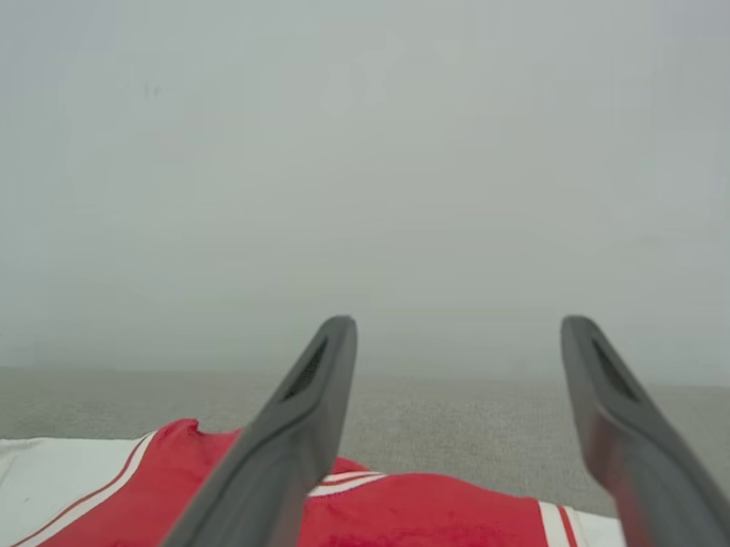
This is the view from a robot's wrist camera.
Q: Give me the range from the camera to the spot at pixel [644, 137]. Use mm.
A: around 483 mm
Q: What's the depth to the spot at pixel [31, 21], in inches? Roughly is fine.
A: around 25 in
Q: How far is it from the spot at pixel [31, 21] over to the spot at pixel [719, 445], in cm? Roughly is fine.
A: around 80 cm
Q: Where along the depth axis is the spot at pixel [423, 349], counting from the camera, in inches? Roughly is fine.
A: around 25 in
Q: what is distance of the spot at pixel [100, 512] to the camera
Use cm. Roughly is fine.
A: around 32 cm
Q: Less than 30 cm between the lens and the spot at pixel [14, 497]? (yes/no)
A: no
